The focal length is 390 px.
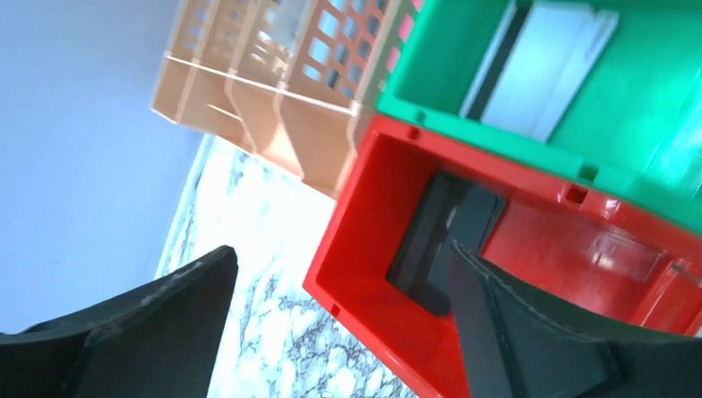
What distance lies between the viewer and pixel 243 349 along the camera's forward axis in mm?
409

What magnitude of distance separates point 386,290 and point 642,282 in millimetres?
151

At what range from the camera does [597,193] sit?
150 mm

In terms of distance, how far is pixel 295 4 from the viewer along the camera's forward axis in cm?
32.8

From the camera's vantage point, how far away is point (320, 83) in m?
0.302

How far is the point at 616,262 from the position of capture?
0.202 meters

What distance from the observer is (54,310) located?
0.518 meters

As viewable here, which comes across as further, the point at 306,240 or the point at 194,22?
the point at 194,22

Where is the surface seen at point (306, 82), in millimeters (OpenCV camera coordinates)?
(-33, -88, 294)

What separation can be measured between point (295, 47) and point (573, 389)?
0.902 feet

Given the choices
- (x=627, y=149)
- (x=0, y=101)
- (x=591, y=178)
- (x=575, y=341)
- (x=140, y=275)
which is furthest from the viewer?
(x=140, y=275)

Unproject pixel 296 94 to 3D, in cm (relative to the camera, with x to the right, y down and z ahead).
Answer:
(-3.7, -7.2, 27.1)

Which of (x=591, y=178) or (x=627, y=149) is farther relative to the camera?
(x=627, y=149)

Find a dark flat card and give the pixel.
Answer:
(445,242)

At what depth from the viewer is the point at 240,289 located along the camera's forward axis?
16.77 inches

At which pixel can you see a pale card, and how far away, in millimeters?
(543, 67), 238 millimeters

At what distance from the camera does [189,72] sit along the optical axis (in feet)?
1.440

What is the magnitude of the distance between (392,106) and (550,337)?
0.173 meters

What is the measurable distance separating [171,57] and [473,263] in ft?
1.406
